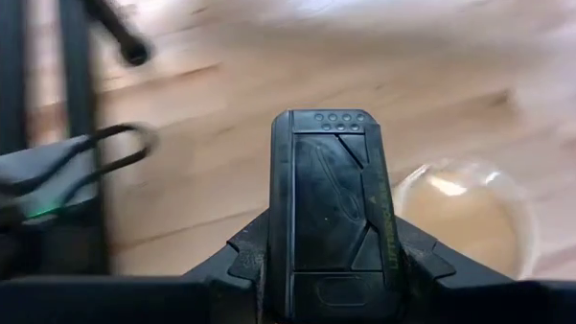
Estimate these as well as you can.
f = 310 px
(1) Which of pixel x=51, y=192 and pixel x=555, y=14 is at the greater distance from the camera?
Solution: Pixel x=555, y=14
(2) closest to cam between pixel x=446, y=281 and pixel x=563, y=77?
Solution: Pixel x=446, y=281
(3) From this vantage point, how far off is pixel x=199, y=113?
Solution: 26.1 centimeters
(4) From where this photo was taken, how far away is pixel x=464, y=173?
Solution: 24.3 centimeters
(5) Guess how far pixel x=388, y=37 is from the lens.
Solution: 27.9 centimeters
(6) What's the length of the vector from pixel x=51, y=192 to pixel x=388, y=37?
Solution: 29.6 centimeters
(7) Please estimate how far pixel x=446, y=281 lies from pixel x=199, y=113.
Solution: 23.8 centimeters
